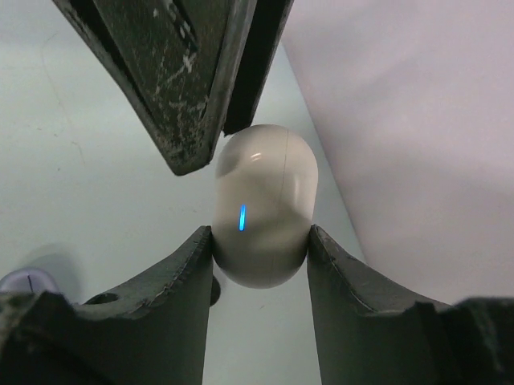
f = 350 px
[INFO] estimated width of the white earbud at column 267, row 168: 4 centimeters
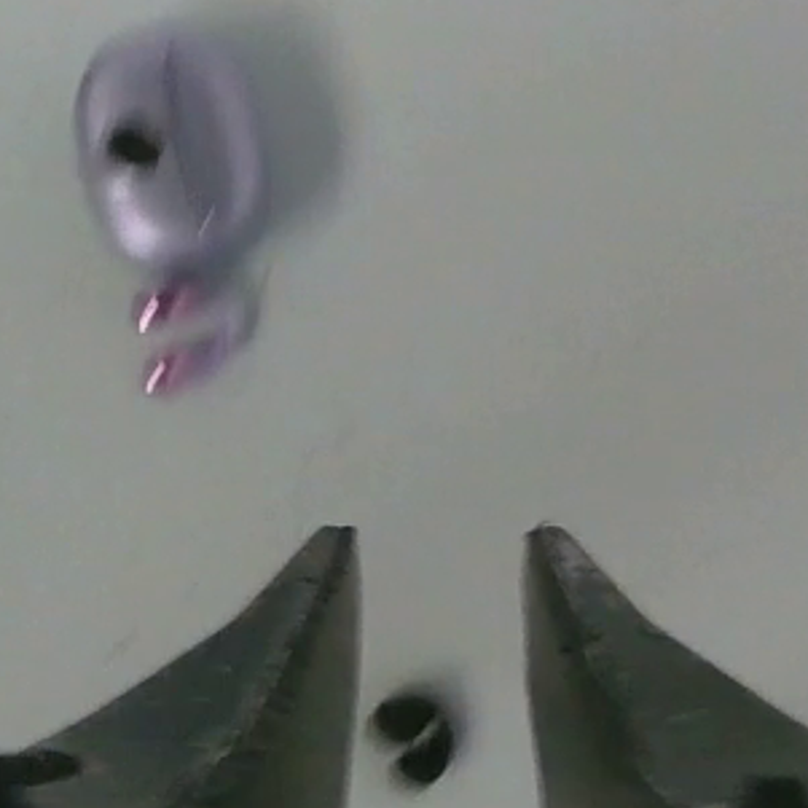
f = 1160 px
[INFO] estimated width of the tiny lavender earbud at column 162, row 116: 5 centimeters
